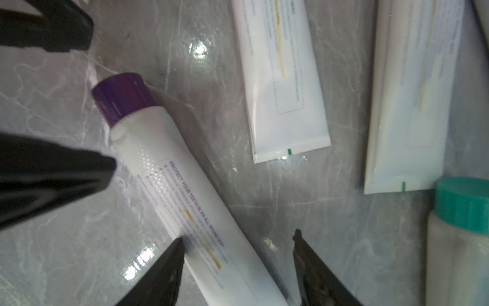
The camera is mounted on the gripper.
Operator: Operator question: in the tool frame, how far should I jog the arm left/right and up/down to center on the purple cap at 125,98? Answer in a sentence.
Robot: To line the gripper up with the purple cap at 125,98 in its own frame, it should move 2.4 in to the left and 2.7 in up.
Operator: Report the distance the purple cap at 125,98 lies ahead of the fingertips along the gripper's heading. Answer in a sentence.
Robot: In the pointing direction, the distance still to close between the jaws and the purple cap at 125,98 is 1.2 in.
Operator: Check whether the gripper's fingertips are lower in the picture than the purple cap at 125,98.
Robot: Yes.
